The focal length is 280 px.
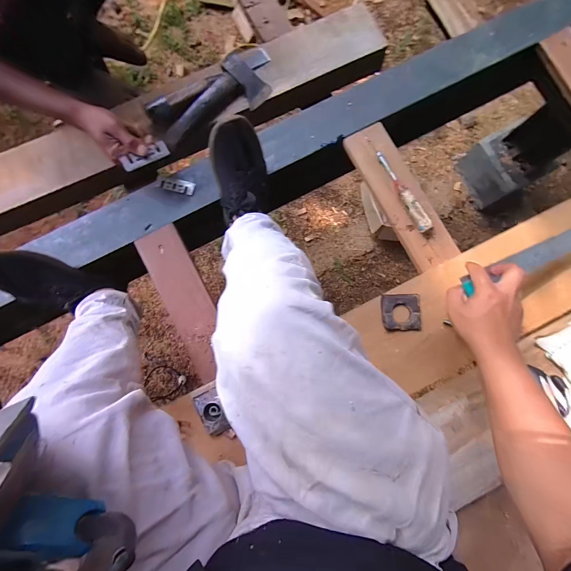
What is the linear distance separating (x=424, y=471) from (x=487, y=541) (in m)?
0.45

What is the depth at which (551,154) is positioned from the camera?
1.23 meters

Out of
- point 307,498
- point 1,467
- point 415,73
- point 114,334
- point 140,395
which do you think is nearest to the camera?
point 1,467

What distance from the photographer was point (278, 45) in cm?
70.9

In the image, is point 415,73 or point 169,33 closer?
point 415,73

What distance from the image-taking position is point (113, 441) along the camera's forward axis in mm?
285

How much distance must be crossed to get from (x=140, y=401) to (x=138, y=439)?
0.04 meters

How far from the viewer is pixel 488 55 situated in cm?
62.9

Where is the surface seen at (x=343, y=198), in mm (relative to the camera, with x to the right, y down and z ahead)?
(330, -493, 1603)

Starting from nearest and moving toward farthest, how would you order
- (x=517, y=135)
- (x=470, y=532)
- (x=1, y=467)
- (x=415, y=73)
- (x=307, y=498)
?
(x=1, y=467) → (x=307, y=498) → (x=470, y=532) → (x=415, y=73) → (x=517, y=135)

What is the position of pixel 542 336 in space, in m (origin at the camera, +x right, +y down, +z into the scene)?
(0.459, 0.090, 0.504)

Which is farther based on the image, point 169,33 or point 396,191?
point 169,33

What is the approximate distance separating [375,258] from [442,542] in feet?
4.42

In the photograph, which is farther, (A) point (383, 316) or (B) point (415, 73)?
(B) point (415, 73)

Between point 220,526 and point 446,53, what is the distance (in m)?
0.98

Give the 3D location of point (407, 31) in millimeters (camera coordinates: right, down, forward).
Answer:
(744, -1551, 1732)

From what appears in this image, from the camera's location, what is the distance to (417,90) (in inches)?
24.58

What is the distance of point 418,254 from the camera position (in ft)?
1.94

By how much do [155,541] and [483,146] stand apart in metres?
1.79

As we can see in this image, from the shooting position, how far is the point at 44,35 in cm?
57.7

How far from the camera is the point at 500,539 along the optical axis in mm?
513

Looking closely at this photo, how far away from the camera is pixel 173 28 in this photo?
70.07 inches

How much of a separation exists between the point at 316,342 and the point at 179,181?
0.53 metres
